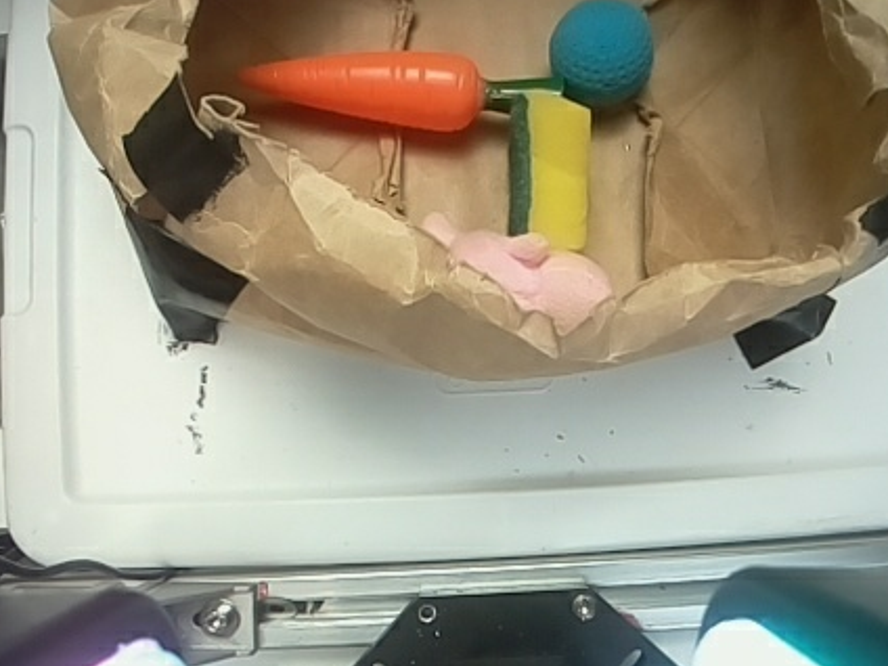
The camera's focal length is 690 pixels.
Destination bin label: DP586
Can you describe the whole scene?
An open, crumpled brown paper bag sits on a white plastic surface, held with pieces of black tape. Inside it are a toy carrot, a textured blue ball, a two-coloured sponge and a pink object. Metal and black parts of the gripper show along the bottom edge.
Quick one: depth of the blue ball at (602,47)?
25.6 centimetres
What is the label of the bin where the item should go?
The destination bin label is DP586.
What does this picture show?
A brown paper bag taped to a white surface holds an orange toy carrot, a blue ball, a yellow and green sponge and a soft-looking pink object.
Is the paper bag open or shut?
The paper bag is open.
